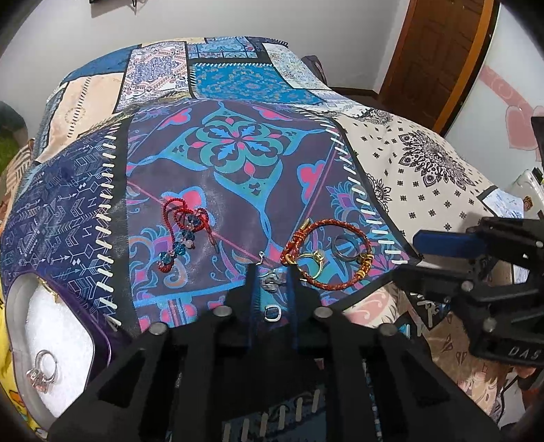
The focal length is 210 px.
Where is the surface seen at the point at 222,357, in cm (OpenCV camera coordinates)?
(-1.8, 4.9, 6.4)

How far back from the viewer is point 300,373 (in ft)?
0.297

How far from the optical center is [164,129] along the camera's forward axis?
150mm

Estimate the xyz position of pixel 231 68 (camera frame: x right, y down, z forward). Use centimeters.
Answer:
(-10.1, -37.7, 42.1)

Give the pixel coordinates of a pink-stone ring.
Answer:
[43,370]

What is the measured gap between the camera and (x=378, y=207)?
0.170m

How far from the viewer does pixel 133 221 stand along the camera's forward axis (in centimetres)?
11.9

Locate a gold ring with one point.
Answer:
(310,263)

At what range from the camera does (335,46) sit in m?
1.176

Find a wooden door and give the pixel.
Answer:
[436, 57]

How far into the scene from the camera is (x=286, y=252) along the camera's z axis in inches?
5.30

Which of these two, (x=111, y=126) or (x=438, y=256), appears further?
(x=111, y=126)

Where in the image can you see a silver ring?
(272,312)

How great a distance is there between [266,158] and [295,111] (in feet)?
0.339

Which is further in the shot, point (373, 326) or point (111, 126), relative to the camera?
point (111, 126)

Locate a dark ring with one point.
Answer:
(346, 247)

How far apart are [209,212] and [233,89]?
357 millimetres

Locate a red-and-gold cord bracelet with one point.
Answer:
(329, 253)

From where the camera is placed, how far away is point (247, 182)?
142 millimetres

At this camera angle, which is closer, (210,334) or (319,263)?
(210,334)

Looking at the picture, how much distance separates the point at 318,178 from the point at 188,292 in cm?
12.2

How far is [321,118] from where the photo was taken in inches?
7.77

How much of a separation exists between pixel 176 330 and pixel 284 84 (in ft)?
1.669
